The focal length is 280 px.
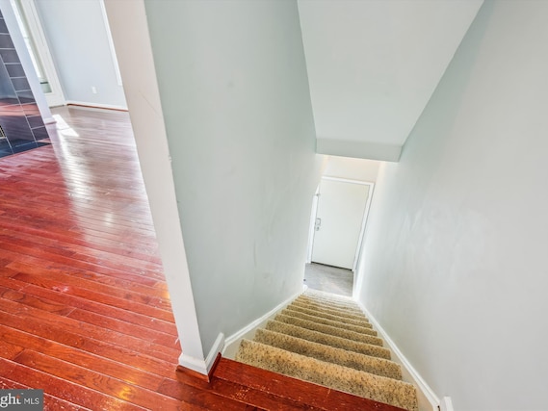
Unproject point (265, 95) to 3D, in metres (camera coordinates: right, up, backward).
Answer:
(-0.04, 0.49, -1.24)

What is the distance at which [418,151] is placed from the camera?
204 centimetres

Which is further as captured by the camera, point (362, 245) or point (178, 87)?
point (362, 245)

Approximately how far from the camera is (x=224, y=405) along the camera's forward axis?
1123 millimetres

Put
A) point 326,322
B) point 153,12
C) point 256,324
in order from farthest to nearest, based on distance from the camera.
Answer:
point 326,322, point 256,324, point 153,12

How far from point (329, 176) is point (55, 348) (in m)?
4.05

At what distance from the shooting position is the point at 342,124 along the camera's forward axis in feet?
8.22

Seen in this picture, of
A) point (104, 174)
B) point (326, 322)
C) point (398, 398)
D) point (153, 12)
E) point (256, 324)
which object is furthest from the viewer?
point (104, 174)

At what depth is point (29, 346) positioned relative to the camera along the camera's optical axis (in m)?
1.33

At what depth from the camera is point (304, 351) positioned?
1.63 meters

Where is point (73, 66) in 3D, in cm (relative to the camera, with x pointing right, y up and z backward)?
(-406, 282, -580)

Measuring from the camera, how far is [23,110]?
12.4ft

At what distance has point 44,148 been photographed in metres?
3.89

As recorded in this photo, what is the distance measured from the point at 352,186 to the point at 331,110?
249cm

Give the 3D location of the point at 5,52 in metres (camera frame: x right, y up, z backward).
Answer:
(-3.27, 1.87, -3.52)

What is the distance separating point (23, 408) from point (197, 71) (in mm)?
1420

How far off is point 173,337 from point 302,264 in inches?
101

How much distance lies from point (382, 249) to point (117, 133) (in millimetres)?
4431

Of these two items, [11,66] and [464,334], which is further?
[11,66]

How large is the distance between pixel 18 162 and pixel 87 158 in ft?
2.29

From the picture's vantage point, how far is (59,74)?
597 cm

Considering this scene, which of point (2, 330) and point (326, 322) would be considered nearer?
point (2, 330)

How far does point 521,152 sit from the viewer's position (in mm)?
829
